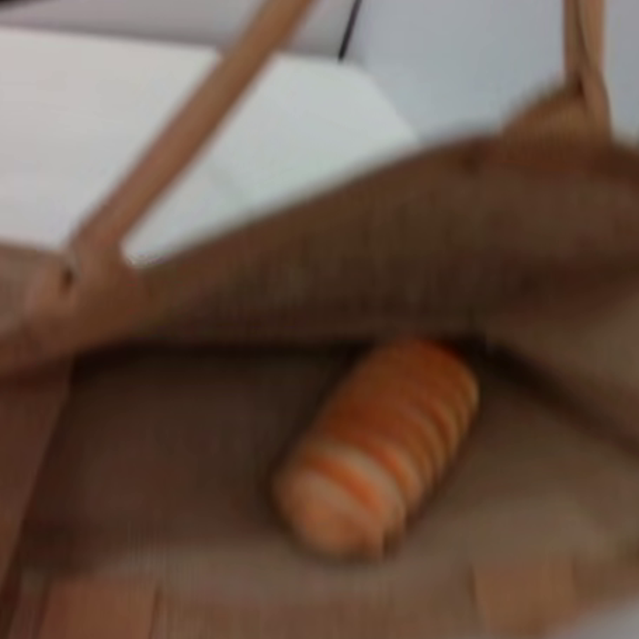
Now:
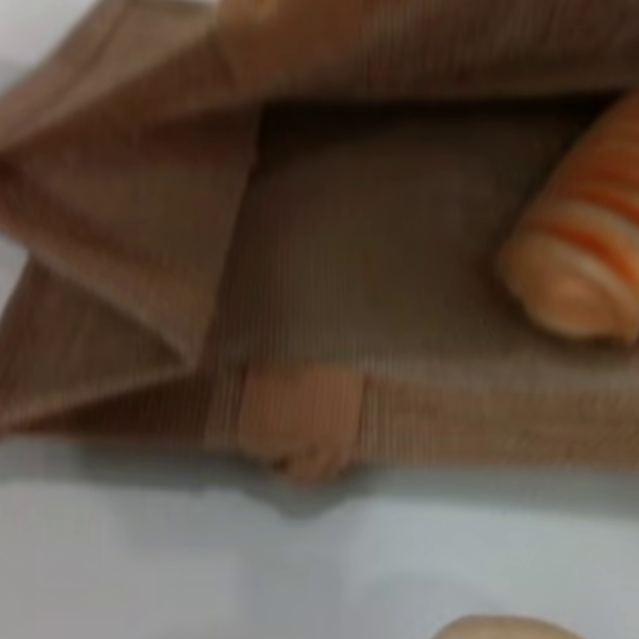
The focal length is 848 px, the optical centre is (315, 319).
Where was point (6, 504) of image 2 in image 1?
out of view
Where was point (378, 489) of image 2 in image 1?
out of view
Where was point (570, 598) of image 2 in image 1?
out of view
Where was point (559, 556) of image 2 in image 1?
out of view
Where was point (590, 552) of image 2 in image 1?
out of view
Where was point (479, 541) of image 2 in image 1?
out of view
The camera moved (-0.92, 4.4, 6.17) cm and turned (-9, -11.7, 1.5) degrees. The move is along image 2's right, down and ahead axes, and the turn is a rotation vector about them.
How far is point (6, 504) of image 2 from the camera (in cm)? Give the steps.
In image 1: out of view, so can't triangulate
Depth ≈ 25.1 cm
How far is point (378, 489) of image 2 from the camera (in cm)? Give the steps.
In image 1: out of view, so can't triangulate
Depth ≈ 26.4 cm
